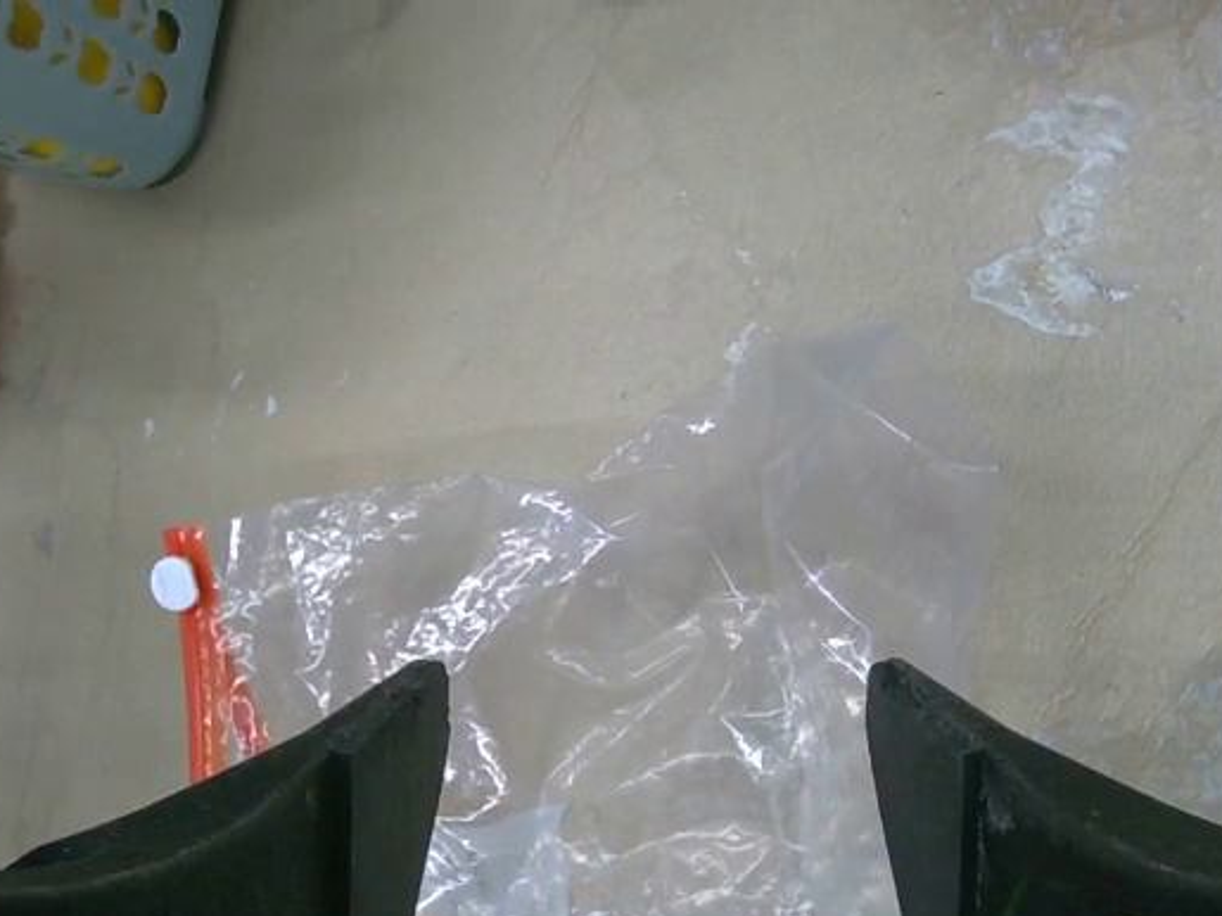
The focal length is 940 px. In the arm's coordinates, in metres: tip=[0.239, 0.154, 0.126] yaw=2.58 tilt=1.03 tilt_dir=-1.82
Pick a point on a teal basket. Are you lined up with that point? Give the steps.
Teal basket: pixel (65, 88)
Spot straight below the gripper: (857, 662)
Gap right in the image ≈ -0.245 m
Gap up in the image ≈ 0.193 m
Image right, in the arm's axes = (cos(yaw), sin(yaw)) = (cos(2.58), sin(2.58)) = (-0.846, 0.533)
Image up, in the arm's axes = (-sin(yaw), cos(yaw)) = (-0.533, -0.846)
Move = gap right * image right + gap up * image up = -0.245 * (-0.846, 0.533) + 0.193 * (-0.533, -0.846) = (0.104, -0.294) m
Goal = tip + move = (0.239, 0.154) + (0.104, -0.294) = (0.343, -0.140) m
Distance to move = sqrt(0.104^2 + (-0.294)^2) = 0.312 m
Lined up (within 0.02 m)? 0.312 >= 0.02, so no
